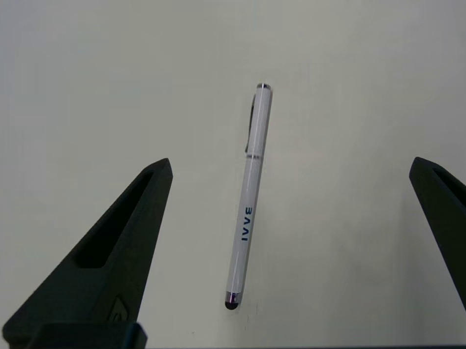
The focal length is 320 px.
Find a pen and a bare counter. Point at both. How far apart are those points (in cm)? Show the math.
Pen: pixel (248, 196), depth ≈ 19.8 cm
Bare counter: pixel (49, 73), depth ≈ 24.5 cm
Difference across the image ≈ 18.4 cm
Depth difference = 24.5 - 19.8 = 4.7 cm
Total distance = √(difference across the image² + depth difference²) = √(18.4² + 4.7²) = 19.0 cm
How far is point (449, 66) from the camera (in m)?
0.189
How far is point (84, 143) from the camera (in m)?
0.231
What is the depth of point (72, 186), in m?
0.229
